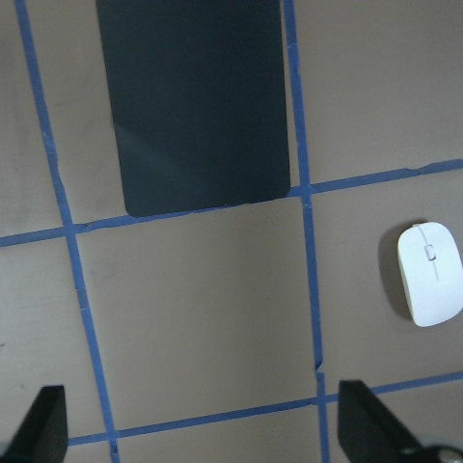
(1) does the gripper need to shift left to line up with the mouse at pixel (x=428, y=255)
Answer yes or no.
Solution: no
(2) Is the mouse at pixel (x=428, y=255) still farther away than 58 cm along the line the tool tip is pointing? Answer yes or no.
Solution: no
